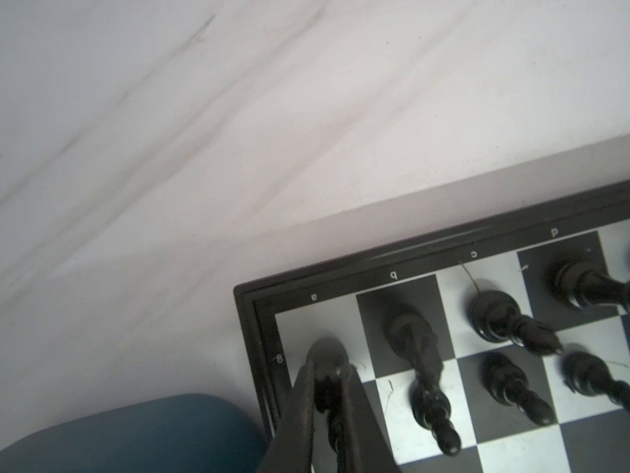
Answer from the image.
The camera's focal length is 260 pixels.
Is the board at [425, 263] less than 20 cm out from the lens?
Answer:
yes
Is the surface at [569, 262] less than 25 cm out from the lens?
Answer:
yes
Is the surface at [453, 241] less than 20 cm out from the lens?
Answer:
yes
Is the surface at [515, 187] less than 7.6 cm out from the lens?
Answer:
no
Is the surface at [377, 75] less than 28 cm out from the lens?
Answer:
yes
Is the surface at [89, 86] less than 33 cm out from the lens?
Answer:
yes
